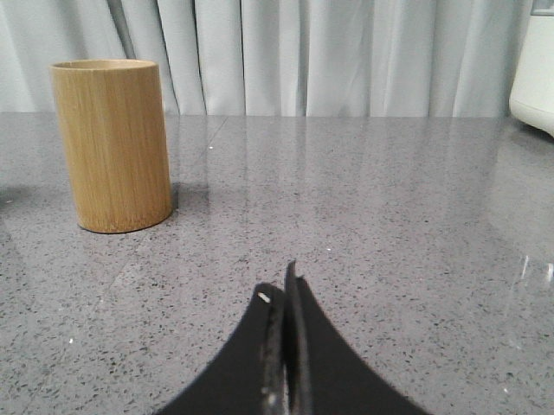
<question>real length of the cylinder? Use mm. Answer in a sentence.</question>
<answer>The actual length of the cylinder is close to 150 mm.</answer>
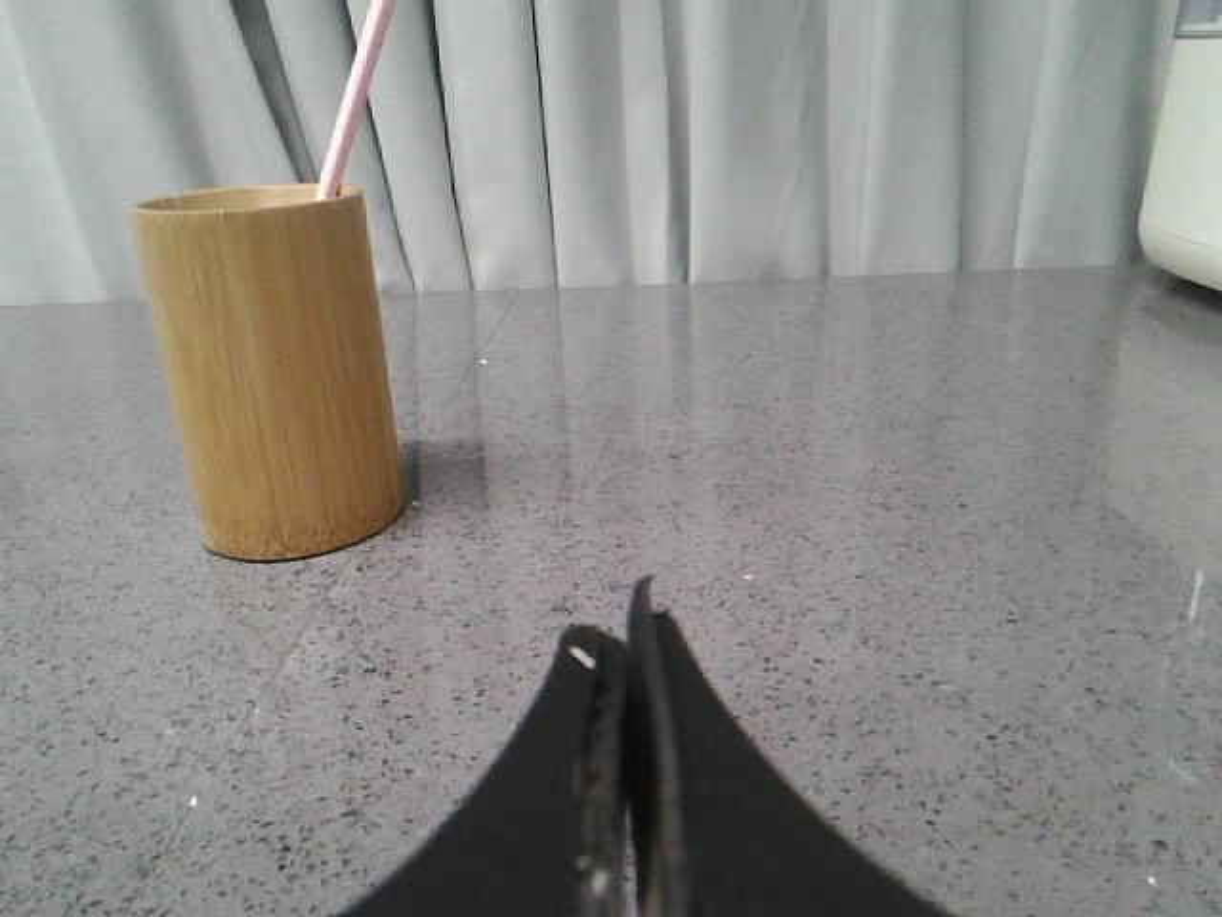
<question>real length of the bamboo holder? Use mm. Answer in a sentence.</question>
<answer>The actual length of the bamboo holder is close to 150 mm.</answer>
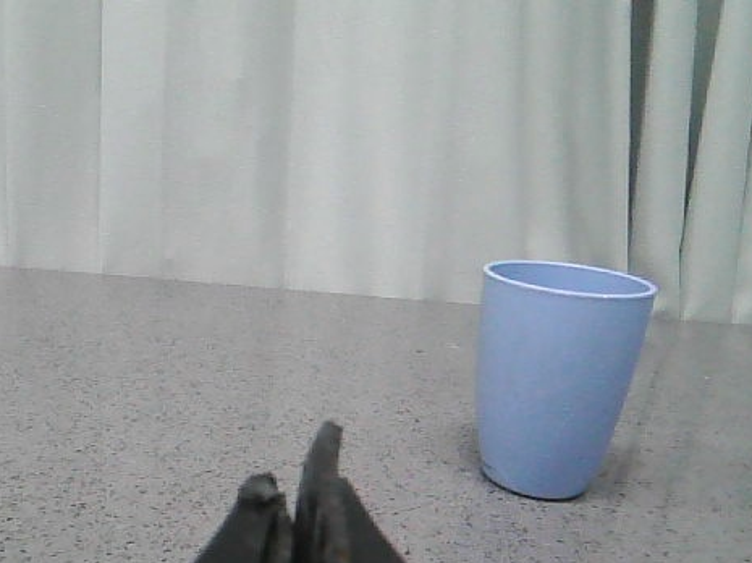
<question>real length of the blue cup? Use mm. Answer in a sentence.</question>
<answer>The actual length of the blue cup is close to 120 mm.</answer>
